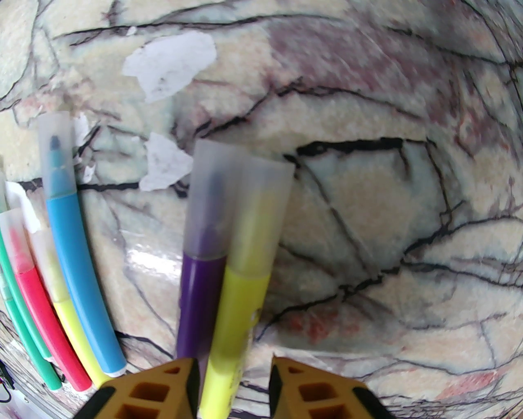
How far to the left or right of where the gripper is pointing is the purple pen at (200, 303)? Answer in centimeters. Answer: Left 1.4 cm.
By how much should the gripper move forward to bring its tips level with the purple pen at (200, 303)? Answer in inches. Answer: 0.3 in.
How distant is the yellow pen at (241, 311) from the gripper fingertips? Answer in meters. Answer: 0.017 m.
